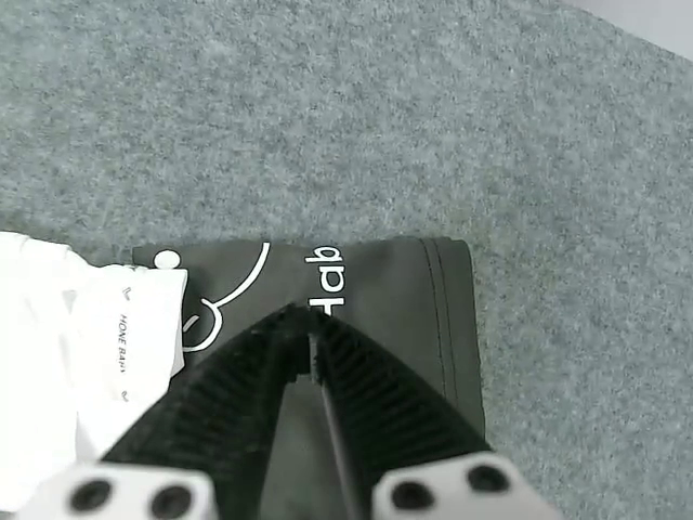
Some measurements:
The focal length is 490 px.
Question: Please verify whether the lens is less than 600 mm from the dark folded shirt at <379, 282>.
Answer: yes

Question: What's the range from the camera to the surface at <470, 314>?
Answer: 264 mm

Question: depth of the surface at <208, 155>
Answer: 255 mm

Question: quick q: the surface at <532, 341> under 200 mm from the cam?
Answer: no

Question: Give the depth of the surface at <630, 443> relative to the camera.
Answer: 304 mm

